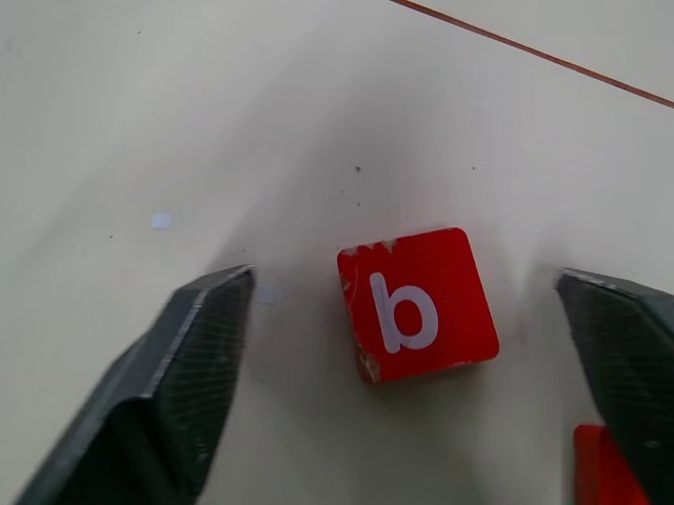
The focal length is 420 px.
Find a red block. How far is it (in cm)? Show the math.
Position in the image: (417, 307)
Endpoints: (404, 237), (431, 372)
Apparent span = √((431 - 404)² + (372 - 237)²) = 138 px
True span ≈ 3.0 cm
Depth = focal length · true span / apparent span = 420 · 3.0 / 138 = 9.1 cm
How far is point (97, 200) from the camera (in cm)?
10.6
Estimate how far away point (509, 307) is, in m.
0.097
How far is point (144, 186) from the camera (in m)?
0.107
